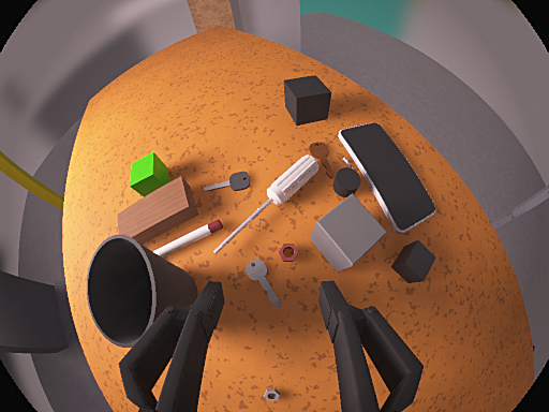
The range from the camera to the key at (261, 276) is 0.173 m.
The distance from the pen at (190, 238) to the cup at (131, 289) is 0.084 m.
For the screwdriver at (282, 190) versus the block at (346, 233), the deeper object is the screwdriver.
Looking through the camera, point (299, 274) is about 0.175 m away.
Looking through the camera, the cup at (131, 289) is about 0.143 m away.
